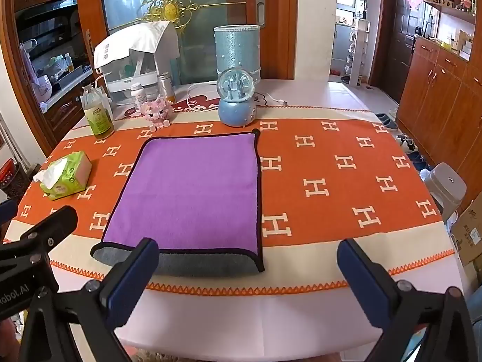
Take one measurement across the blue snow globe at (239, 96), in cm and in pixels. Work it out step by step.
True size ≈ 8.3 cm
Edges: (220, 97), (253, 96)
Size in the image = √((253 − 220)² + (97 − 96)²) = 33 px
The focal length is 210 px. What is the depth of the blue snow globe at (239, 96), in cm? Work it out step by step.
Depth = focal length × true size ÷ size in the image = 210 × 8.3 ÷ 33 = 52.8 cm
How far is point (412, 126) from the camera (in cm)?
163.9
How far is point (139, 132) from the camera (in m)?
0.568
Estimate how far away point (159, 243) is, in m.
0.323
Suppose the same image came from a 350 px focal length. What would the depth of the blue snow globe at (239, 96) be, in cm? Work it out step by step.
Depth = focal length × true size ÷ size in the image = 350 × 8.3 ÷ 33 = 88.0 cm
